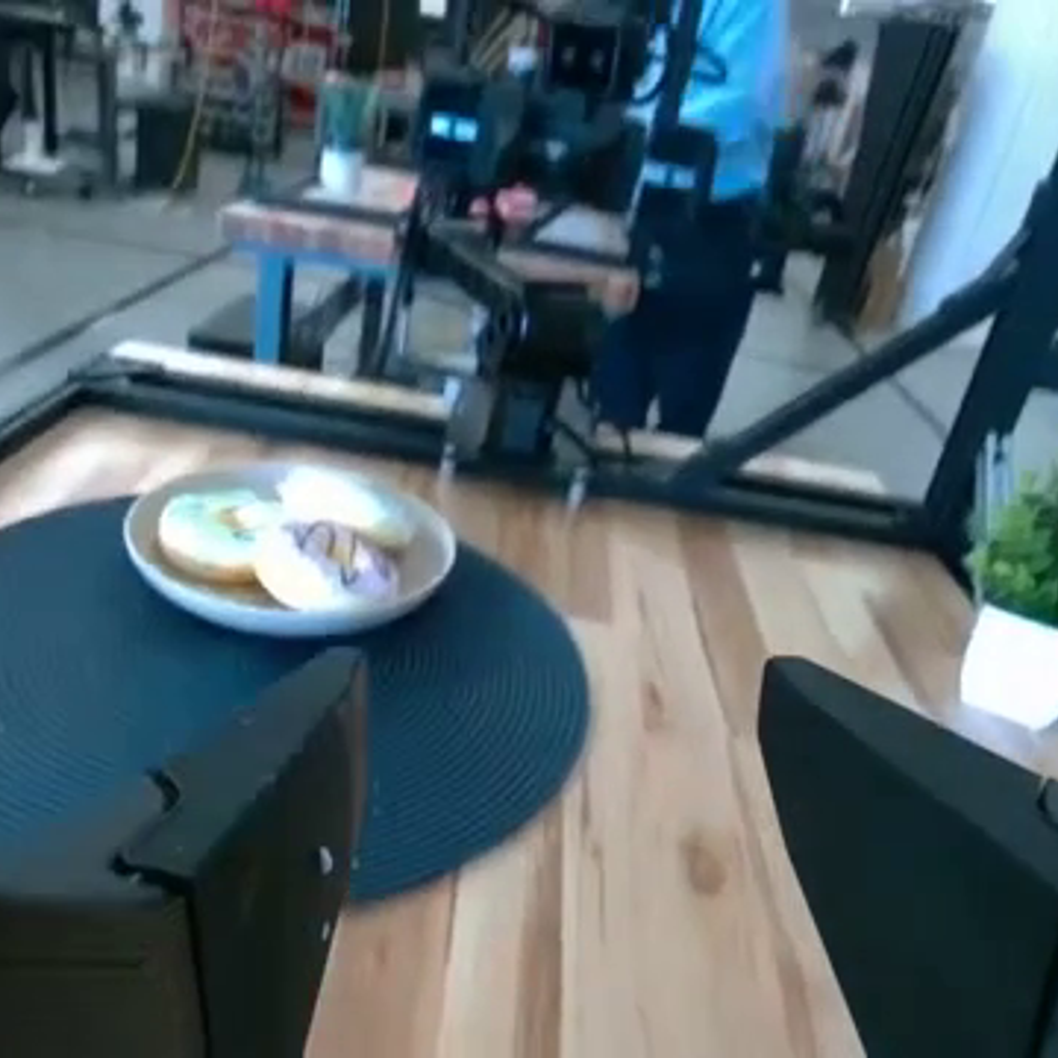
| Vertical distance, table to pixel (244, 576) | 2 cm |
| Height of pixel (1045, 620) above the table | 7 cm |
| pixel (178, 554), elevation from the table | 3 cm |
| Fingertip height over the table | 25 cm |
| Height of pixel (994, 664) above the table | 3 cm |
